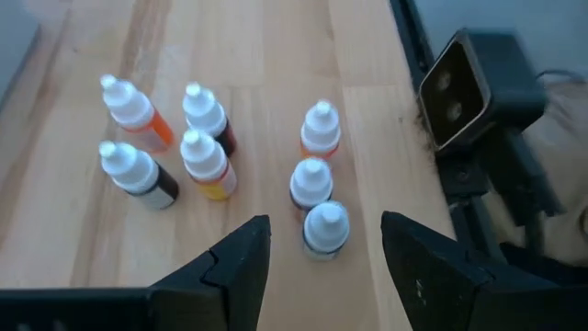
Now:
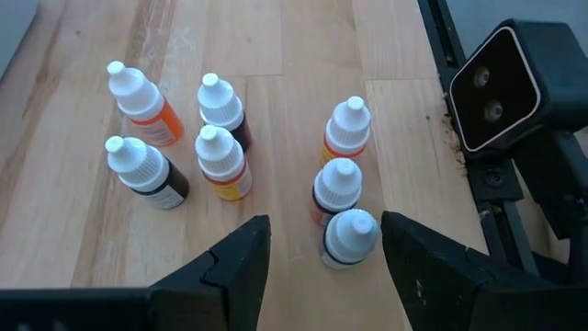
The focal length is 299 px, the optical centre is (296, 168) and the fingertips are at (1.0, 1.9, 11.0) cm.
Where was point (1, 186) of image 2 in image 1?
[6, 191]
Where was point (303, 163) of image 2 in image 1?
[284, 164]
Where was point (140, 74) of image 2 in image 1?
[130, 86]
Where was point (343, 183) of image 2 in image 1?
[313, 180]
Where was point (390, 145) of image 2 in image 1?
[366, 146]
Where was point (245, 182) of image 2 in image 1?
[229, 182]
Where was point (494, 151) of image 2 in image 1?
[459, 148]
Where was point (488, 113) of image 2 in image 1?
[450, 113]
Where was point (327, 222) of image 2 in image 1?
[304, 216]
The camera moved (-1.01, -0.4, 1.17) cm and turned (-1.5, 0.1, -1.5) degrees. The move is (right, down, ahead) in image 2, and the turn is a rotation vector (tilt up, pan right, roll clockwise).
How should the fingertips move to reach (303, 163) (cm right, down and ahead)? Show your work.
In image 1: (284, 164)
Lens distortion: small
Corrected for the turn = (284, 164) rotated by (1.5, -0.1, 1.5) degrees = (284, 156)
Parallax in x = 284 - 303 = -19 px
Pixels from centre = 284 - 296 = -12 px
Depth = (focal length × move right - pixels from centre × move ahead) / parallax = (299 × (-1.01) - (-12) × 1.17) / (-19) = (-301.99 - (-14.04)) / (-19) = -287.95 / (-19) = 15.2 cm
Right of the camera = (x - centre x) × depth / focal length = (303 - 296) × 15.2 / 299 = 0.4 cm
Down from the camera = (y - centre y) × depth / focal length = (163 - 168) × 15.2 / 299 = -0.3 cm
Offset = (right, down, depth) - fingertips = (0.4, -0.3, 15.2) - (1.0, 1.9, 11.0) = (-0.6, -2.2, 4.2) cm
Would the fingertips close on that exact spot? no
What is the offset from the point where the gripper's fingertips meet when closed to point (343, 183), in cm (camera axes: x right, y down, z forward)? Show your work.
In image 1: (313, 180)
Lens distortion: small
Corrected for the turn = (313, 180) rotated by (1.5, -0.1, 1.5) degrees = (312, 173)
Parallax in x = 312 - 343 = -31 px
Pixels from centre = 312 - 296 = 16 px
Depth = (focal length × move right - pixels from centre × move ahead) / parallax = (299 × (-1.01) - 16 × 1.17) / (-31) = (-301.99 - 18.72) / (-31) = -320.71 / (-31) = 10.3 cm
Right of the camera = (x - centre x) × depth / focal length = (343 - 296) × 10.3 / 299 = 1.6 cm
Down from the camera = (y - centre y) × depth / focal length = (183 - 168) × 10.3 / 299 = 0.5 cm
Offset = (right, down, depth) - fingertips = (1.6, 0.5, 10.3) - (1.0, 1.9, 11.0) = (0.6, -1.4, -0.7) cm
Would the fingertips close on that exact spot? maybe
